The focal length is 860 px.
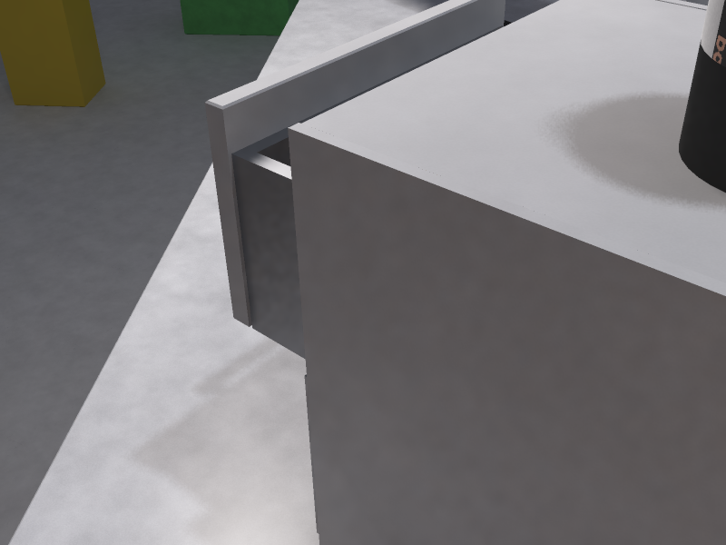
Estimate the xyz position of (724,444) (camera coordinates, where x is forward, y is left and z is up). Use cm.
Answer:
(26.2, -11.1, -5.3)

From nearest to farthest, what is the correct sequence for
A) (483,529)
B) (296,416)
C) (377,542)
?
(483,529) < (377,542) < (296,416)

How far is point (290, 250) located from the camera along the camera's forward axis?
0.39 metres

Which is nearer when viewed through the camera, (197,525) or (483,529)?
(483,529)

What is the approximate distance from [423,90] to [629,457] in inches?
6.69

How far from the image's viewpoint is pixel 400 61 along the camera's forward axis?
456 mm

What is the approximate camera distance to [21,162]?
275.1cm

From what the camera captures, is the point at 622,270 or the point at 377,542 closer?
the point at 622,270

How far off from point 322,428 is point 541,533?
0.403 ft

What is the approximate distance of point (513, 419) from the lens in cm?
32.2

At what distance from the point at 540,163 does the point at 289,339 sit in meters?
0.17

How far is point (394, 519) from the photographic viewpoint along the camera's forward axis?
0.41 metres

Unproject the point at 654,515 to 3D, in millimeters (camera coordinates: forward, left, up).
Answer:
(295, -101, -84)

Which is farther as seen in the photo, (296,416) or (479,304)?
(296,416)

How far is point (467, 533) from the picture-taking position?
37.6 cm

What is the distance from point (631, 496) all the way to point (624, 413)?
0.04 metres

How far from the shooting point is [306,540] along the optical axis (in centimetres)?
50.0

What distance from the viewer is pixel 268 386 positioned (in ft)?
2.00

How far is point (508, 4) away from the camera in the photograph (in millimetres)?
1305

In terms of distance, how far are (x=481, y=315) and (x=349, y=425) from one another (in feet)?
0.39

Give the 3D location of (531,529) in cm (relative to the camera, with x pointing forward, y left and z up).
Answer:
(34.4, -6.8, -10.3)

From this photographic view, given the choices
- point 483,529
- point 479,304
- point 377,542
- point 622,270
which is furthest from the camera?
point 377,542

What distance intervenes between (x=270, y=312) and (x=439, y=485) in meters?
0.12
